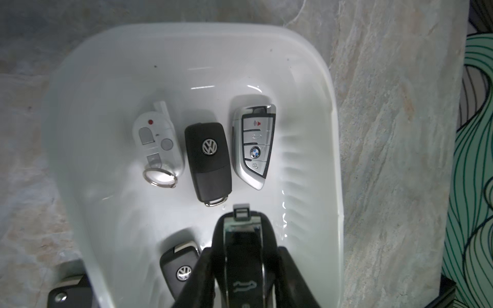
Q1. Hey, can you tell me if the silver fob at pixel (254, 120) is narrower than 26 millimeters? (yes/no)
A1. no

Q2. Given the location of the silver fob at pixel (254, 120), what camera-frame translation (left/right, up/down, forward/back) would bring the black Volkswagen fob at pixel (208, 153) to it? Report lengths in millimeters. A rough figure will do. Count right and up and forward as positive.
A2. (39, 28, 12)

